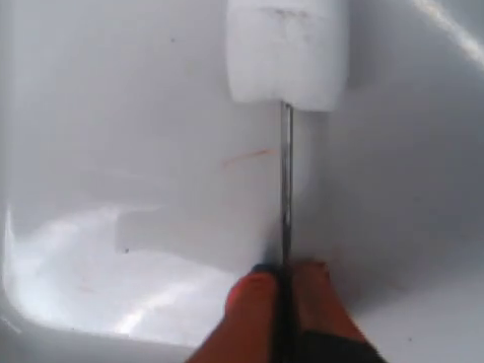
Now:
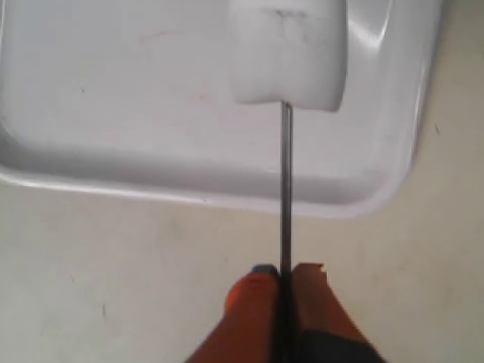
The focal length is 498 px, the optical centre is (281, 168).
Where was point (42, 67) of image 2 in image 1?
[60, 209]
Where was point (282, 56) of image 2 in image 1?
moved
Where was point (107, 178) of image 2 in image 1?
out of view
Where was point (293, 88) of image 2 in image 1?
moved
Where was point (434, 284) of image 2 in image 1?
out of view
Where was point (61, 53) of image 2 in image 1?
[91, 186]
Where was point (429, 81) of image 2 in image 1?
out of view
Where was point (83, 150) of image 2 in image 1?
[125, 341]
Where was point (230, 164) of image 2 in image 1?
out of view
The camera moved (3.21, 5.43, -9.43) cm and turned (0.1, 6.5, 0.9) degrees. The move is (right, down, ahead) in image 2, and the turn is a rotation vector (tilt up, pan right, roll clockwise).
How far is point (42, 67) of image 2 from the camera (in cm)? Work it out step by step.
Match in image 1: (60, 209)
Lens distortion: small
Corrected for the turn = (60, 209) rotated by (-0.1, -6.5, -0.9) degrees = (-11, 216)
Shift in y = 216 - 67 = 149 px
Pixels from centre = 216 - 168 = 48 px
Depth = (focal length · move down - pixels from centre · move ahead) / shift = (498 · 5.43 - 48 · (-9.43)) / 149 = (2704.14 - (-452.64)) / 149 = 3156.78 / 149 = 21.2 cm
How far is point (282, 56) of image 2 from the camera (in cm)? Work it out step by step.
Match in image 1: it moved, so can't triangulate
Depth by eye ≈ 9.2 cm
